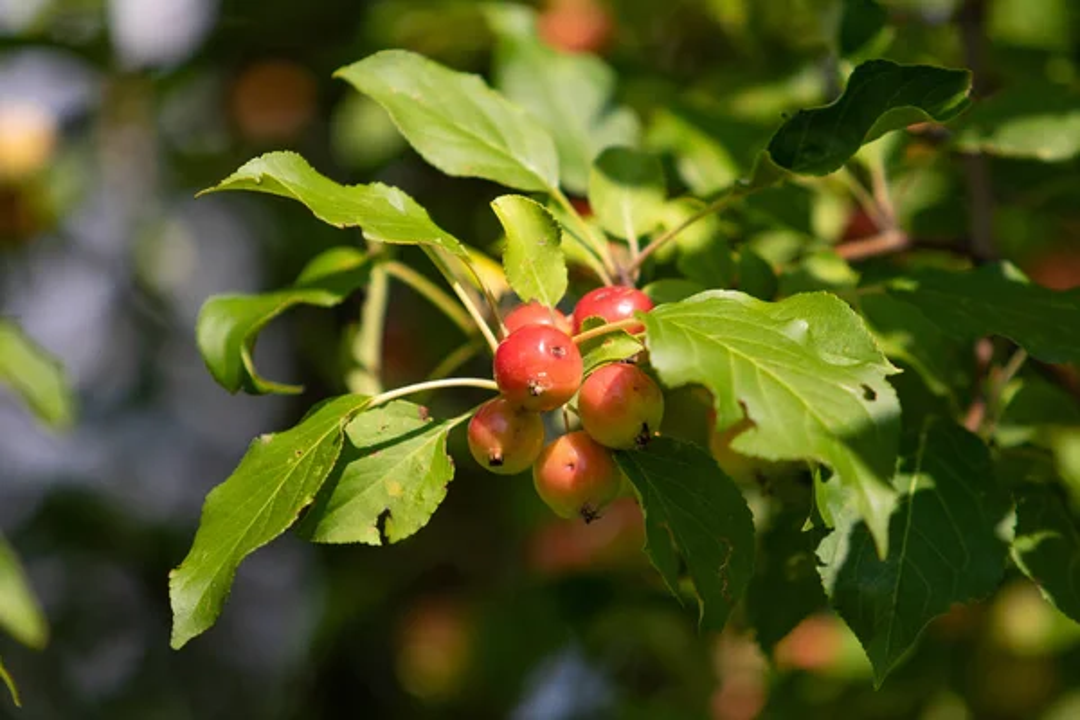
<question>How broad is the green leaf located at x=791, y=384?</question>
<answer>0.04 m</answer>
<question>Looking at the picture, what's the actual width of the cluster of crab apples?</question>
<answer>0.04 m</answer>
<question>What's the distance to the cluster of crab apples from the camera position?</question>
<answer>0.40 m</answer>
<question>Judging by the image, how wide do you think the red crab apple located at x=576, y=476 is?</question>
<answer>0.02 m</answer>
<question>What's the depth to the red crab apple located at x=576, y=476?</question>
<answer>0.41 m</answer>
